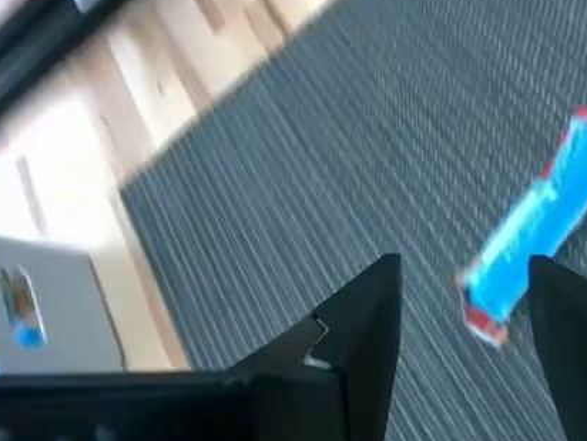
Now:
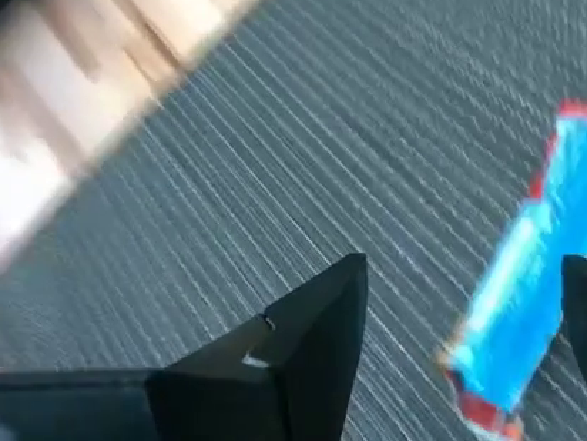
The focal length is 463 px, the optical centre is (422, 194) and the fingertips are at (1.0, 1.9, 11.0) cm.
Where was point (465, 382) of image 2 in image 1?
[472, 298]
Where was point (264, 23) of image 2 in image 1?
[357, 7]
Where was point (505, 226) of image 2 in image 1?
[518, 193]
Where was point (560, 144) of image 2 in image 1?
[570, 139]
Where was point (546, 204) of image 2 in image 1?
[549, 182]
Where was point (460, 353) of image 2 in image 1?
[472, 277]
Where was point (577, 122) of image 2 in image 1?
[585, 124]
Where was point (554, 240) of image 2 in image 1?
[552, 209]
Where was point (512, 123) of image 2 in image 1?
[538, 116]
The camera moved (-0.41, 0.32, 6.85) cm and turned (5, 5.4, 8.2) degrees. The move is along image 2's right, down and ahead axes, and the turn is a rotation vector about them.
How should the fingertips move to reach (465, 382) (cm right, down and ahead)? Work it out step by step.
Match in image 1: (472, 298)
Lens distortion: small
Without the rotation = (472, 298) rotated by (-5, -5.4, -8.2) degrees = (446, 335)
Shift in y = 335 - 382 = -47 px
Pixels from centre = 335 - 194 = 141 px
Depth = (focal length * move down - pixels from centre * move ahead) / shift = (463 * 0.32 - 141 * 6.85) / (-47) = (148.16 - 965.85) / (-47) = -817.69 / (-47) = 17.4 cm
Right of the camera = (x - centre x) * depth / focal length = (465 - 422) * 17.4 / 463 = 1.6 cm
Down from the camera = (y - centre y) * depth / focal length = (382 - 194) * 17.4 / 463 = 7.1 cm
From the fingertips = (right, down, depth) - fingertips = (1.6, 7.1, 17.4) - (1.0, 1.9, 11.0) = (0.6, 5.2, 6.4) cm
Between the fingers? no
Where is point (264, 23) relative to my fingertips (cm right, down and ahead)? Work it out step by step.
Match in image 1: (357, 7)
Lens distortion: small
Without the rotation = (357, 7) rotated by (-5, -5.4, -8.2) degrees = (291, 63)
Shift in y = 63 - 23 = 40 px
Pixels from centre = 63 - 194 = -131 px
Depth = (focal length * move down - pixels from centre * move ahead) / shift = (463 * 0.32 - (-131) * 6.85) / 40 = (148.16 - (-897.35)) / 40 = 1045.51 / 40 = 26.1 cm
Right of the camera = (x - centre x) * depth / focal length = (264 - 422) * 26.1 / 463 = -8.9 cm
Down from the camera = (y - centre y) * depth / focal length = (23 - 194) * 26.1 / 463 = -9.6 cm
From the fingertips = (right, down, depth) - fingertips = (-8.9, -9.6, 26.1) - (1.0, 1.9, 11.0) = (-9.9, -11.5, 15.1) cm
Between the fingers? no
